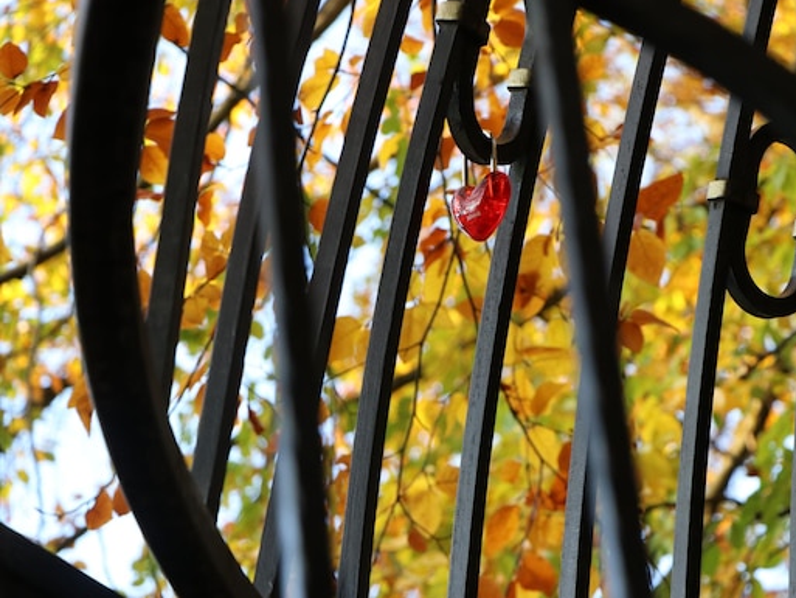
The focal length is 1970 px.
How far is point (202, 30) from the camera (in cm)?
110.6
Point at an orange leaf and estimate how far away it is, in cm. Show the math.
Pixel: (646, 255)
Endpoints: (641, 229), (652, 283)
Apparent span = √((652 - 641)² + (283 - 229)²) = 55 px
Physical span ≈ 5.4 cm
Depth = focal length × physical span / apparent span = 1970 × 5.4 / 55 = 193.4 cm
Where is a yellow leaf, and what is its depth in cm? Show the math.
Pixel: (318, 79)
Endpoints: (306, 106), (332, 50)
Apparent span = √((332 - 306)² + (106 - 50)²) = 62 px
Physical span ≈ 6.9 cm
Depth = focal length × physical span / apparent span = 1970 × 6.9 / 62 = 219.2 cm
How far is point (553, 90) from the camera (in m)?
0.83
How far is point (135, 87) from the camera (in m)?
0.85
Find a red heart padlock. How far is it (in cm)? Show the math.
Pixel: (481, 205)
Endpoints: (464, 230), (505, 174)
Apparent span = √((505 - 464)² + (230 - 174)²) = 69 px
Physical span ≈ 4.4 cm
Depth = focal length × physical span / apparent span = 1970 × 4.4 / 69 = 125.6 cm
